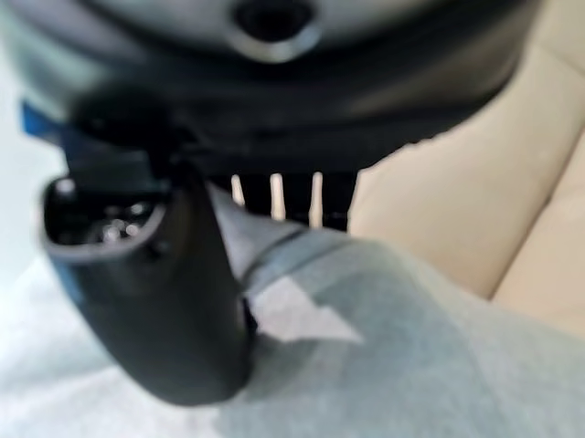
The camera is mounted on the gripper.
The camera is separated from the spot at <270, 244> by 11 centimeters.
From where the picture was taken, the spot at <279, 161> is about 7 centimeters away.
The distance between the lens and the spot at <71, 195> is 6 centimeters.
